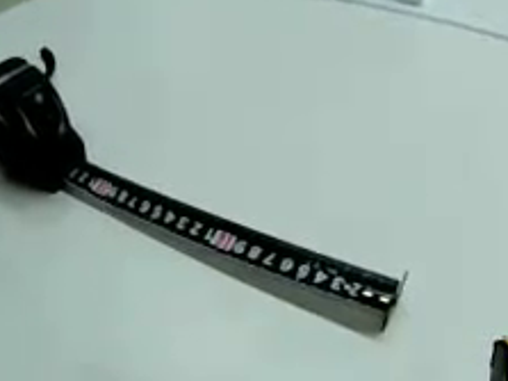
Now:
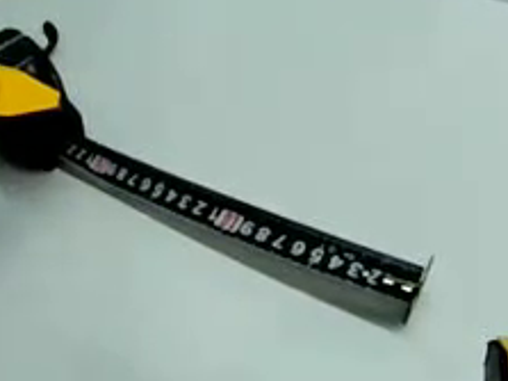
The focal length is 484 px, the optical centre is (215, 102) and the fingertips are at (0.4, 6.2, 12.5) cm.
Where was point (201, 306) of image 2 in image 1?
[197, 317]
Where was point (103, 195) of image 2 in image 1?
[104, 215]
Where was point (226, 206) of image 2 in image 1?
[220, 227]
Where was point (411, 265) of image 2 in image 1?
[388, 279]
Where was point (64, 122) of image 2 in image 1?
[68, 147]
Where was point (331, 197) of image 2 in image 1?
[316, 218]
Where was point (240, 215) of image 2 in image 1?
[233, 235]
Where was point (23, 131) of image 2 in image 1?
[29, 154]
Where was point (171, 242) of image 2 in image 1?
[168, 259]
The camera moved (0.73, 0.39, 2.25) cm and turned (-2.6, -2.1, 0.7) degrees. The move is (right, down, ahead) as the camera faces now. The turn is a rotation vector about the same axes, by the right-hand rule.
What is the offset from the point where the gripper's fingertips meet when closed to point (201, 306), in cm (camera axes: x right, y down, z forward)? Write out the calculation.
In image 1: (197, 317)
Lens distortion: large, but it has little effect on this depth
Corrected for the turn = (197, 317) rotated by (2.6, 2.1, -0.7) degrees = (217, 291)
Shift in x = 217 - 201 = 16 px
Pixels from centre = 217 - 215 = 2 px
Depth = (focal length * move right - pixels from centre * move ahead) / shift = (484 * 0.73 - 2 * 2.25) / 16 = (353.32 - 4.5) / 16 = 348.82 / 16 = 21.8 cm
Right of the camera ~ -0.7 cm
Down from the camera ~ 9.8 cm
From the fingertips = (right, down, depth) - fingertips = (-0.7, 9.8, 21.8) - (0.4, 6.2, 12.5) = (-1.1, 3.6, 9.3) cm
If I closed now, would that point be between the fingertips? no
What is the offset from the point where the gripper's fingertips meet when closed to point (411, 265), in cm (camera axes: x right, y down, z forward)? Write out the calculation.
In image 1: (388, 279)
Lens distortion: too large to triangulate
Depth by eye ~ 19.9 cm
Right of the camera ~ 8.9 cm
Down from the camera ~ 7.4 cm
From the fingertips = (right, down, depth) - fingertips = (8.9, 7.4, 19.9) - (0.4, 6.2, 12.5) = (8.5, 1.2, 7.4) cm
If I closed now, would that point be between the fingertips? no
